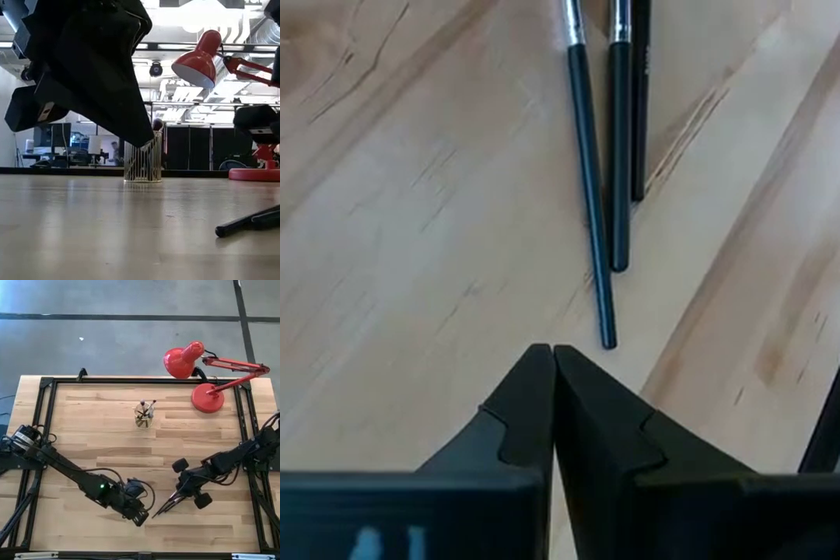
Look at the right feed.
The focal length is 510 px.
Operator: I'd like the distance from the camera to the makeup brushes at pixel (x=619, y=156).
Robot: 18.4 cm
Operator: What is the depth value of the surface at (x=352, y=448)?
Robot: 13.1 cm
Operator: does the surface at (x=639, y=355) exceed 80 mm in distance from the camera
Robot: yes
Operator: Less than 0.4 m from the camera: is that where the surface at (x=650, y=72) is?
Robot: yes
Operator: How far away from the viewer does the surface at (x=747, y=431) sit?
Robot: 21.6 cm
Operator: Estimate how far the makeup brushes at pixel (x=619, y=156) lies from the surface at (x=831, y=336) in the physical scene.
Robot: 14.6 cm
